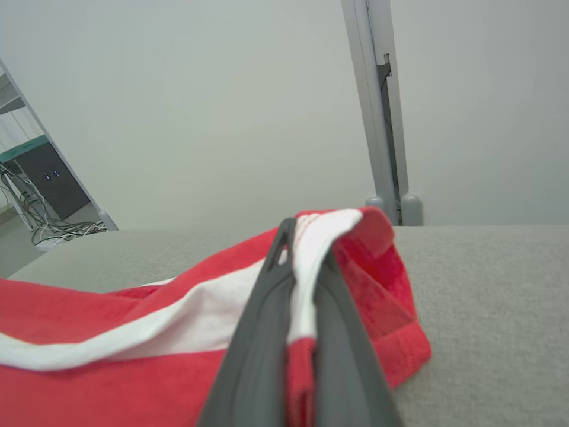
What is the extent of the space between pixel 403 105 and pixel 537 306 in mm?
395

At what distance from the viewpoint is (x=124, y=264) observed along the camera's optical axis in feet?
1.36

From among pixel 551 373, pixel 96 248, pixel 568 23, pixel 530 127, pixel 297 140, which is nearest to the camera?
pixel 551 373

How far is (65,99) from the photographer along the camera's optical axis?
0.84 meters

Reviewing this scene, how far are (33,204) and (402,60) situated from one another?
6.856 feet

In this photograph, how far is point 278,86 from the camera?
1.835 ft

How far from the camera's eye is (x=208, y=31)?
0.56 meters

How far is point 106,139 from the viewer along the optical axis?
865 millimetres

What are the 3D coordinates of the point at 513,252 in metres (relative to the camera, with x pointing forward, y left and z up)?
(0.232, -0.194, -0.033)

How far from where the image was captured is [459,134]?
473mm

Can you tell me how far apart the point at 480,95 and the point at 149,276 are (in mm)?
542

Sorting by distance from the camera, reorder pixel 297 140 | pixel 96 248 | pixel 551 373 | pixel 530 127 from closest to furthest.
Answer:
pixel 551 373 → pixel 530 127 → pixel 96 248 → pixel 297 140

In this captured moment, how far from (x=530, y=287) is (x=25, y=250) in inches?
96.79

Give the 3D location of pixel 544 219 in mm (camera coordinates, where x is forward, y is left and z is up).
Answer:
(481, -463, -10)

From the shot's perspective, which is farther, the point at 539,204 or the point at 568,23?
the point at 539,204

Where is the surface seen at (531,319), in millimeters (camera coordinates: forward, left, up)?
(175, -160, -69)

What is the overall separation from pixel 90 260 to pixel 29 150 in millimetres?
1627

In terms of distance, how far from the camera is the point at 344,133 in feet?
1.81

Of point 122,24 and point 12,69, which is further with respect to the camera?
point 12,69

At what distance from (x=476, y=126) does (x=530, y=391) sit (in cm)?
43.5

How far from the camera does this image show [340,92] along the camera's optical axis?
51.6 centimetres

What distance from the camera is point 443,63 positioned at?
42.9cm

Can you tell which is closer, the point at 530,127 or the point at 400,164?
the point at 530,127
